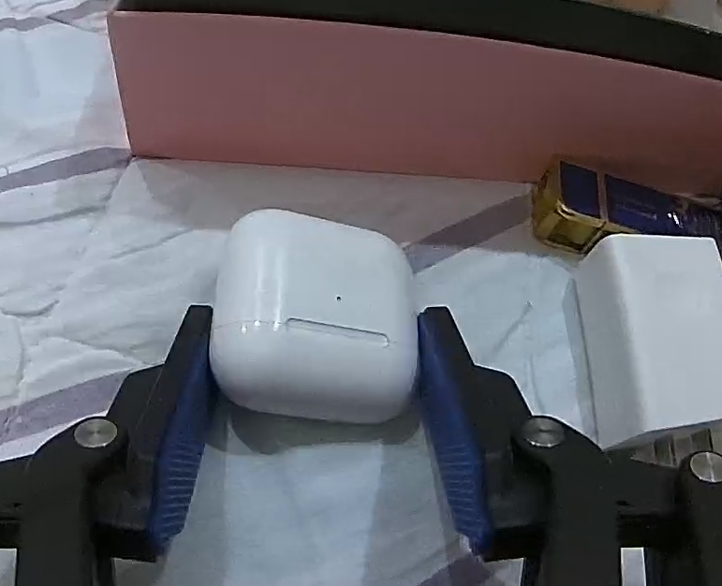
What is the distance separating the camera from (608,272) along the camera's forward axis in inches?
4.99

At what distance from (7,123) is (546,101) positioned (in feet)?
0.466

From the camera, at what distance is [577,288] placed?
0.452 ft

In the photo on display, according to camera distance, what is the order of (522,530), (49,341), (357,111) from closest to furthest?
(522,530) < (49,341) < (357,111)

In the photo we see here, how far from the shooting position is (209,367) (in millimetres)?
106

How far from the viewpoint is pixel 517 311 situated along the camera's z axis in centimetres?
13.6

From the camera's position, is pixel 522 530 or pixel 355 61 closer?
pixel 522 530

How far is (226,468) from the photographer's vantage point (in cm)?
10.6

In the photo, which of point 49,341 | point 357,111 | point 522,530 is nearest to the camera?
point 522,530

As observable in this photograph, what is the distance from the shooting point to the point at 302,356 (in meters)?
0.102

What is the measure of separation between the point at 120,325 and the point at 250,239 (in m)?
0.034

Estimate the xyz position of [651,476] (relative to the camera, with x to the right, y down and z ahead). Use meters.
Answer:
(0.044, 0.030, 0.077)

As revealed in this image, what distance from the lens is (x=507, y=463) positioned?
7.9 cm

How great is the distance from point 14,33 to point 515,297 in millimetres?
171

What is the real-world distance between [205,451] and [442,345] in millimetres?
49

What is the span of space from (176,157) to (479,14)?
82 mm

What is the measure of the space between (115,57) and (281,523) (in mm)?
103

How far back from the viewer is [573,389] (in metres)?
0.129

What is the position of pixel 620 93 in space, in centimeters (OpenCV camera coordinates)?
(6.6, -4.7, 12.8)

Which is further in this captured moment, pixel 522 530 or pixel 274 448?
pixel 274 448

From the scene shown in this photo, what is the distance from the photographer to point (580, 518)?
67mm

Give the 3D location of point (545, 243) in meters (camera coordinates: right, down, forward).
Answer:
(0.049, -0.012, 0.148)

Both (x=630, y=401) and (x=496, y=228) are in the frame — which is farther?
(x=496, y=228)
